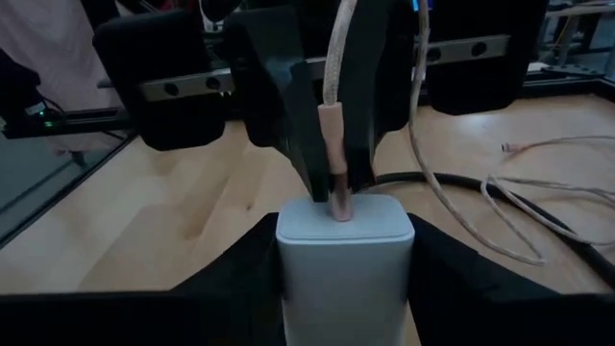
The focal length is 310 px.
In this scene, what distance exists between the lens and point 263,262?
0.232ft

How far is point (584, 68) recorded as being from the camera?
0.490 meters

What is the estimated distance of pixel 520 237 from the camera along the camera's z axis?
0.789 ft

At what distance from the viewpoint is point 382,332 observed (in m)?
0.089

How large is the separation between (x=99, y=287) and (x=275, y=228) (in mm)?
233

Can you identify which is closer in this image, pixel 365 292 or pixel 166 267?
pixel 365 292

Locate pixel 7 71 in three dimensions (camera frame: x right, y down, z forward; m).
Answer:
(-0.503, -0.171, 0.510)

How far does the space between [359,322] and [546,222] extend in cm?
23.4

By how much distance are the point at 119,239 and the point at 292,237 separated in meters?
0.279

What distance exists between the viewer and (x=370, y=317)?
0.086 m

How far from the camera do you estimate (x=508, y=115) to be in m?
0.418

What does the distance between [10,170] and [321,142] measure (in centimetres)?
237.4

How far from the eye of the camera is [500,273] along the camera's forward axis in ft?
0.211

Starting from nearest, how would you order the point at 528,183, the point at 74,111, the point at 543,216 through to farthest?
the point at 543,216 → the point at 528,183 → the point at 74,111

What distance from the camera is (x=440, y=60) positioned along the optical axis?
0.455 ft

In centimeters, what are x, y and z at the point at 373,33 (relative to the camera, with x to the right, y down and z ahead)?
(1.9, -4.2, 9.3)

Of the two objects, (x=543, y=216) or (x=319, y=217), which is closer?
(x=319, y=217)

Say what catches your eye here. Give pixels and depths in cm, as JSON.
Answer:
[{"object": "white charger block", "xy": [343, 259], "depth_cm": 7.8}]
